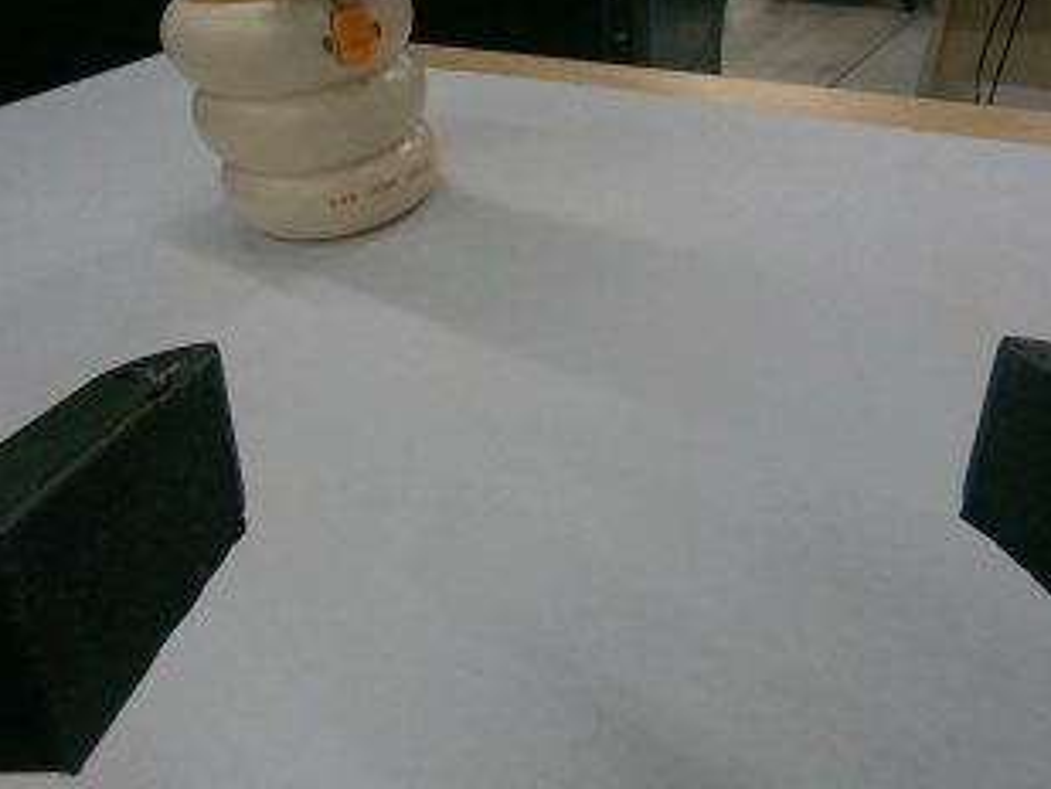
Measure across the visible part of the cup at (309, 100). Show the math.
Physical size ~ 9.7 cm
Opposite edges: (195, 120), (423, 82)
Size in the image = sqrt((423 - 195)**2 + (120 - 82)**2) = 231 px
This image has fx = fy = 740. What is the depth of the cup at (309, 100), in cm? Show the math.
Distance from the camera = focal length * physical size / size in the image = 740 * 9.7 / 231 = 31.1 cm
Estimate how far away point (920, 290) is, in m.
0.258
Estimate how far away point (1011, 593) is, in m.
0.165
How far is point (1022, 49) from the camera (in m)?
1.232
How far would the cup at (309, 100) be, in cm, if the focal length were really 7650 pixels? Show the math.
Distance from the camera = focal length * physical size / size in the image = 7650 * 9.7 / 231 = 321.2 cm
